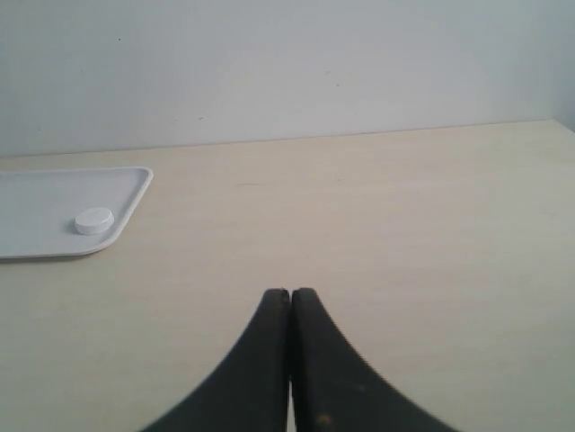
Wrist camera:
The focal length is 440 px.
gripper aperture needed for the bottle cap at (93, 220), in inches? The span of the bottle cap at (93, 220) from edge to edge is 1.7 inches.
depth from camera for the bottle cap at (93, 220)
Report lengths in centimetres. The bottle cap at (93, 220) sits 51.5 centimetres from the camera.
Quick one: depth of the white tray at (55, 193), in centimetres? From the viewpoint of this photo, the white tray at (55, 193) is 58.8 centimetres away.
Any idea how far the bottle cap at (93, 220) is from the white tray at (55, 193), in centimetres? The bottle cap at (93, 220) and the white tray at (55, 193) sit about 11.4 centimetres from each other.
